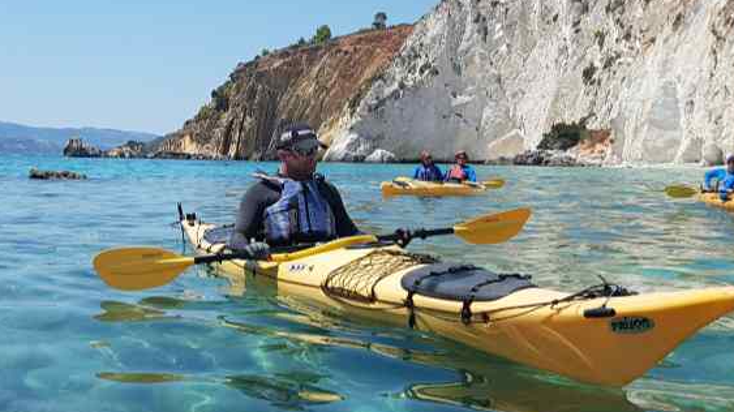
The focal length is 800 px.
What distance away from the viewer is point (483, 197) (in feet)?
72.4

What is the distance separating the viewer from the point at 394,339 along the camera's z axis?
578cm

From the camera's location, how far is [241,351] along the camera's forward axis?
545cm

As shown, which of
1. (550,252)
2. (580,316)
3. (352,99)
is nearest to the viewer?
(580,316)

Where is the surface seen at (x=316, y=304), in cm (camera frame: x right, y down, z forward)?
(-43, 81, 661)

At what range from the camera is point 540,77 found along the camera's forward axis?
60.3m

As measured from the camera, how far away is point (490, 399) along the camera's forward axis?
4.51 m

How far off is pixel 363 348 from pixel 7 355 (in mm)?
2389

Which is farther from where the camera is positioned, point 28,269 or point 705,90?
point 705,90

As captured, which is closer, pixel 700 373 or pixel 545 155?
pixel 700 373

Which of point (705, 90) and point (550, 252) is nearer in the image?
point (550, 252)

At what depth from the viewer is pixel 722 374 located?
5184 millimetres

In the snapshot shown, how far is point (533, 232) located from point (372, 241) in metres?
6.69

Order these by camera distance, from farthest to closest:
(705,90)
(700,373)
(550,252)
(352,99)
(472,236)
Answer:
1. (352,99)
2. (705,90)
3. (550,252)
4. (472,236)
5. (700,373)

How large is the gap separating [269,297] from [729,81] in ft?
135

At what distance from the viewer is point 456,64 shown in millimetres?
65084

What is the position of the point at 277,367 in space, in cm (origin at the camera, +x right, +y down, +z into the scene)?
(-58, 102, 507)

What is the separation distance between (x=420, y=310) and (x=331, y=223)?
2432 mm

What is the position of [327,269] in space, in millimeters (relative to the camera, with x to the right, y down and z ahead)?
(-321, 504, 6403)

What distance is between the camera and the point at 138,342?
5613mm

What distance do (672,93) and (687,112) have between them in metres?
1.77

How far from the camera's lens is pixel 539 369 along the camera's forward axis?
16.5ft

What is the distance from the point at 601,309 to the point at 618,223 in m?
10.9
